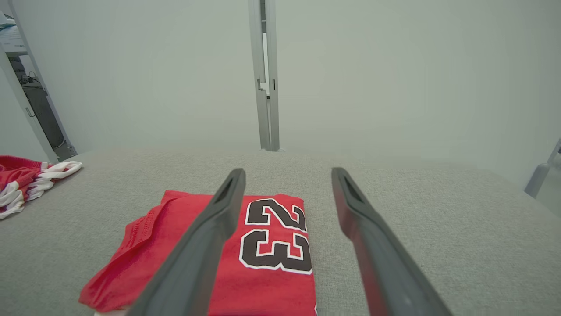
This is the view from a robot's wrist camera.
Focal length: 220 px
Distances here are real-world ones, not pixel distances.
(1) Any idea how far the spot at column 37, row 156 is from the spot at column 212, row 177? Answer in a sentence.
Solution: Going straight from the spot at column 37, row 156 to the spot at column 212, row 177 covers 88.2 cm.
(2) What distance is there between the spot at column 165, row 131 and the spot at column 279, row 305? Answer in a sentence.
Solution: A straight line from the spot at column 165, row 131 to the spot at column 279, row 305 would be 90.2 cm long.
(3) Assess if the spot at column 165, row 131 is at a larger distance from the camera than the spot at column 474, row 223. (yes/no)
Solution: Yes.
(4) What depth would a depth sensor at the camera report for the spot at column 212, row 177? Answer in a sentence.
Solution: The picture puts the spot at column 212, row 177 at a depth of 40.7 cm.
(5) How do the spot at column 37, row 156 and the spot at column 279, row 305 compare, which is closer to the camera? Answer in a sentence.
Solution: Comparing the spot at column 37, row 156 with the spot at column 279, row 305, the nearer to the camera is the spot at column 279, row 305.
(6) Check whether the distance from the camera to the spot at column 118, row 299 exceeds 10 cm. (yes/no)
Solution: Yes.
